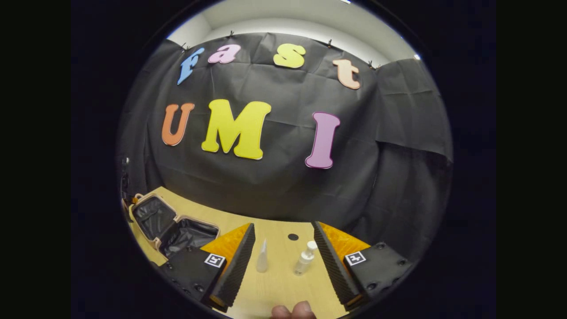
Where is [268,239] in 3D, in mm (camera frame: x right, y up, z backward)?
(-79, -404, -541)

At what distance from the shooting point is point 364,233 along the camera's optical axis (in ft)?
2.436

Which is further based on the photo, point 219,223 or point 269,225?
point 269,225

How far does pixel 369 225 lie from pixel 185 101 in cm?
151.2

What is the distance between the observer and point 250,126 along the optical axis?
25.96 inches

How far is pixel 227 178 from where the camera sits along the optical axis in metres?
0.672

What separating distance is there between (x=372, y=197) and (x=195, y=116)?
125.4 cm

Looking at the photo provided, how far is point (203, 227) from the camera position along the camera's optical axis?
455 mm

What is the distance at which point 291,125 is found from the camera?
2.188ft

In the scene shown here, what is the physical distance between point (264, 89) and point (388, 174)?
95.0 cm

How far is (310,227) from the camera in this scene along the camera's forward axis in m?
0.707

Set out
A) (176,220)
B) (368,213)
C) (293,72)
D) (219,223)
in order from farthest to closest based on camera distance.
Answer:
1. (368,213)
2. (293,72)
3. (219,223)
4. (176,220)

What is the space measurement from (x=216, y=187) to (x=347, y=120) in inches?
33.00

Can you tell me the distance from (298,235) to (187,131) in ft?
2.878

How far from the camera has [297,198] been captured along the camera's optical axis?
730 mm

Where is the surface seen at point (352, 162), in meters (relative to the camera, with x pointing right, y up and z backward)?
(0.392, -0.007, -0.752)

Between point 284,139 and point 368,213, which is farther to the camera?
point 368,213

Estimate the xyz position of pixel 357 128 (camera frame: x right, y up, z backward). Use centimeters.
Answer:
(43.7, 23.1, -74.2)

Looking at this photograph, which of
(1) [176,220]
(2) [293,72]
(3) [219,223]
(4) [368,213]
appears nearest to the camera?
(1) [176,220]

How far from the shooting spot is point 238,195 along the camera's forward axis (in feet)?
2.267

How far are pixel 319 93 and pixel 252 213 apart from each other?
85.2 centimetres

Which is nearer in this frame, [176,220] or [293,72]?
[176,220]

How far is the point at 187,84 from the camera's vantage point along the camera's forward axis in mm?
592
